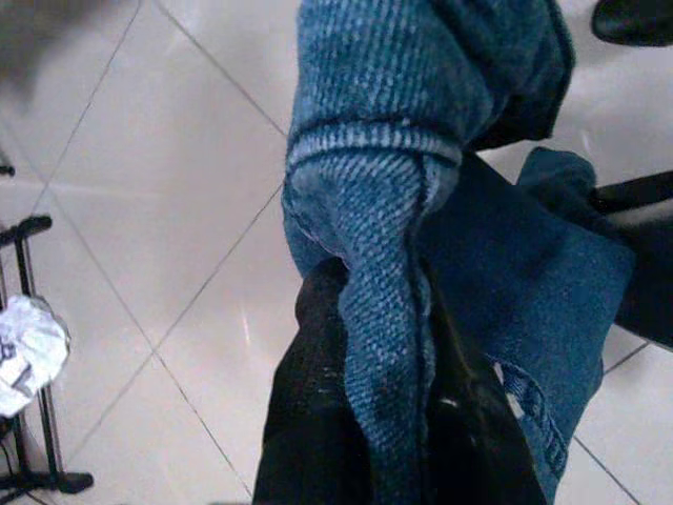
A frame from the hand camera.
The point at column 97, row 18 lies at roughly 92.6 cm from the camera.
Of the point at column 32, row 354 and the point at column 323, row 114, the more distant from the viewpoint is the point at column 32, row 354.
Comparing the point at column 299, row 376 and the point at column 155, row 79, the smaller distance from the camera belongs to the point at column 299, row 376.
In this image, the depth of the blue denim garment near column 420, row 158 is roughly 5.9 cm.
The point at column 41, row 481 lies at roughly 102.4 cm from the camera.
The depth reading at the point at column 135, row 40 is 88.8 cm.
